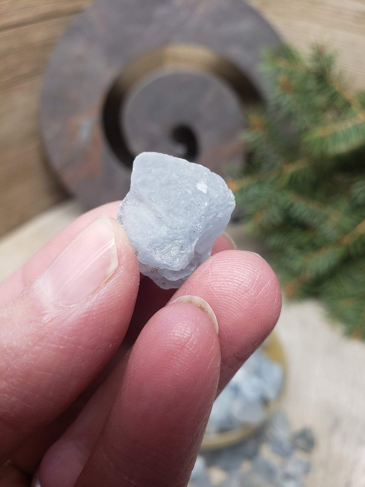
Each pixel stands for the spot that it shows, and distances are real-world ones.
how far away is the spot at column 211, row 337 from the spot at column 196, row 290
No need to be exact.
1 cm
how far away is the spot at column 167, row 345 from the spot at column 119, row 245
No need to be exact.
2 cm
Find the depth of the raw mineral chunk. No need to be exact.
10 cm
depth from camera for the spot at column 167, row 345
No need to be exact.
9 cm
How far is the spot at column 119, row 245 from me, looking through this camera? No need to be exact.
10 cm
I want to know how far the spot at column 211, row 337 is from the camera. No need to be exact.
9 cm
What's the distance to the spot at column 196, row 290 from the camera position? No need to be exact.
10 cm
